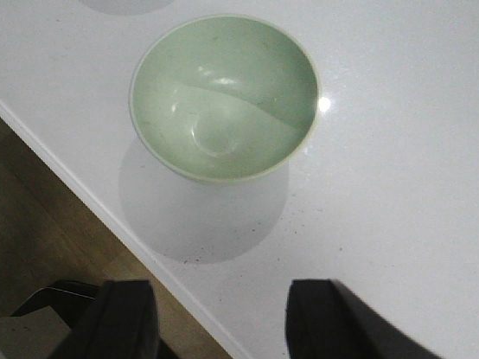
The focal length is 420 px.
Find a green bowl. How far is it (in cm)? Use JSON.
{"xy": [225, 90], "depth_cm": 35.6}
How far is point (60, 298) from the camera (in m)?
1.03
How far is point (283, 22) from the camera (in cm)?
39.1
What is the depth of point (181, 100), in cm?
33.8
